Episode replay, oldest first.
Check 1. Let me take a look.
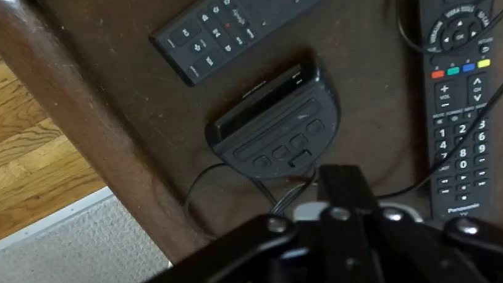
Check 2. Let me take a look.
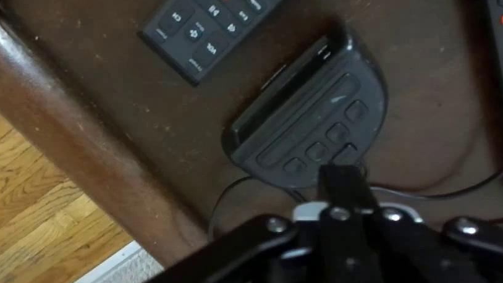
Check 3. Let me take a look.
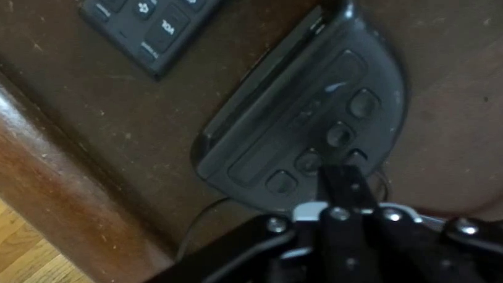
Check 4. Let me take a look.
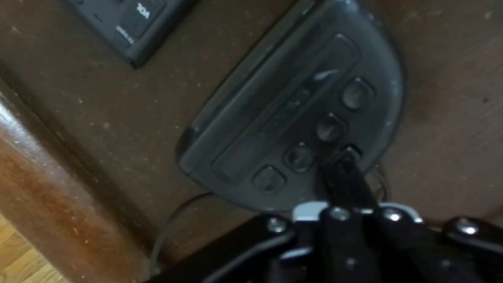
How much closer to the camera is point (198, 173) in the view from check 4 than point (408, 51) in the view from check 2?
3.4 inches

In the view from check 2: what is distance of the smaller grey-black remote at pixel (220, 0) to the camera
approx. 9.4 inches

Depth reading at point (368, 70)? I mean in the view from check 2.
approx. 9.2 inches

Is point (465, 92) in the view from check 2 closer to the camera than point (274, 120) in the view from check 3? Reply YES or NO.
NO

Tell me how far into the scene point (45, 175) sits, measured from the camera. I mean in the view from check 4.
approx. 8.5 inches

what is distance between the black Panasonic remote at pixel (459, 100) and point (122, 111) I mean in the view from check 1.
approx. 9.7 inches

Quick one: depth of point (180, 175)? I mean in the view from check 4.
approx. 8.8 inches

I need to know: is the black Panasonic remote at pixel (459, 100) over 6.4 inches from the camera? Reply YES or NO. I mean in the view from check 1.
YES

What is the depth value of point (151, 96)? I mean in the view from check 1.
approx. 13.4 inches

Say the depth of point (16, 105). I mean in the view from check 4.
approx. 8.6 inches

